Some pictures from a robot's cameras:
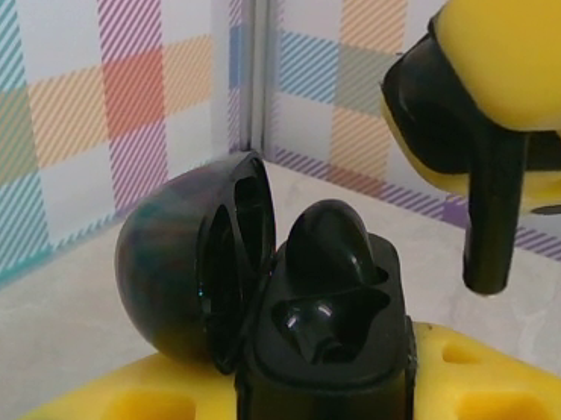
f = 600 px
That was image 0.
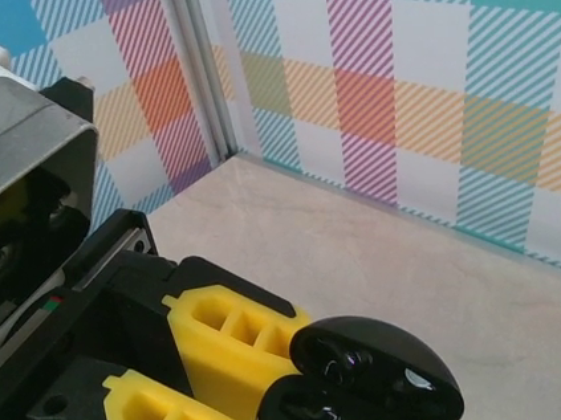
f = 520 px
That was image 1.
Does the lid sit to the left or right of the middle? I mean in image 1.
right
